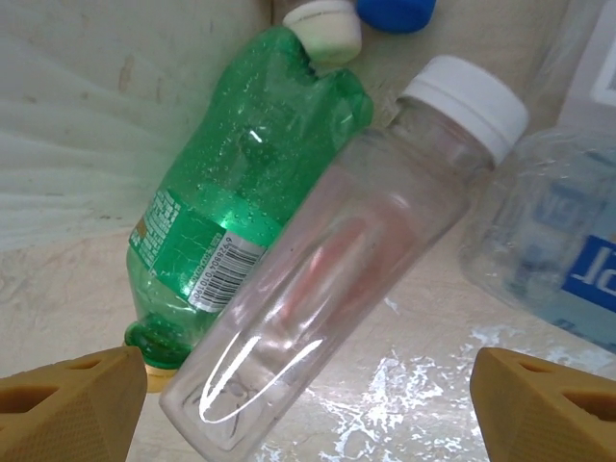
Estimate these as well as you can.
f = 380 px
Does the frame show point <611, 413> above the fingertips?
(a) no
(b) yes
a
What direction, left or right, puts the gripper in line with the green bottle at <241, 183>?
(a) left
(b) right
a
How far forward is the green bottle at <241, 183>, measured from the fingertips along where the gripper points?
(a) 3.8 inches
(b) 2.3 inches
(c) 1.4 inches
b
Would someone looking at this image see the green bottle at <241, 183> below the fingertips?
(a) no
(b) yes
a
